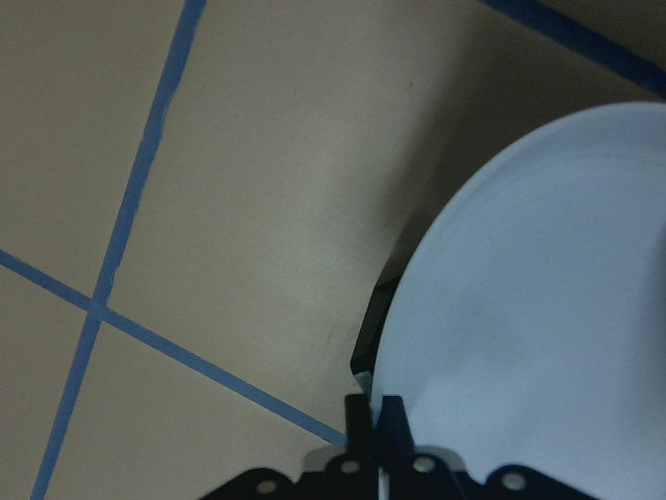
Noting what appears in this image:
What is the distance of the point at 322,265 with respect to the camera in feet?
0.811

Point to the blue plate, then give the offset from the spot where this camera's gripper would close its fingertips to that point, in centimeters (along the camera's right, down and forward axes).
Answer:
(542, 314), offset (7.1, -3.2, 3.5)

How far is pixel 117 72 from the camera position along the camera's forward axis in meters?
0.236

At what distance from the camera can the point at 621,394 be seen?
0.207 meters

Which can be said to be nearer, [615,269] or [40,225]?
[615,269]

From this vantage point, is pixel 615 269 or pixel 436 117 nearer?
pixel 615 269

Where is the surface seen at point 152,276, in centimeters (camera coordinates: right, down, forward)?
(-10.2, 1.4, 26.8)

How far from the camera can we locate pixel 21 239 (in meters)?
0.277

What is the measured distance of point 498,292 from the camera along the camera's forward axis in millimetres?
187

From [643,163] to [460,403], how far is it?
113mm

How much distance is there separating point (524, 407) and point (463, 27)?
0.532 feet

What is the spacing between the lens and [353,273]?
0.245m

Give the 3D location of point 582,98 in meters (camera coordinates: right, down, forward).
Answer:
(0.104, -0.065, 0.203)

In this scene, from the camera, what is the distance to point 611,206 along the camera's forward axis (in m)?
0.182

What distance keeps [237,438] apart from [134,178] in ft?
0.531

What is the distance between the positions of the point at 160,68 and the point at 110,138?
46mm

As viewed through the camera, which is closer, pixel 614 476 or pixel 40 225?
pixel 614 476

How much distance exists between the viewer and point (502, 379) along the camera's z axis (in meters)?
0.199
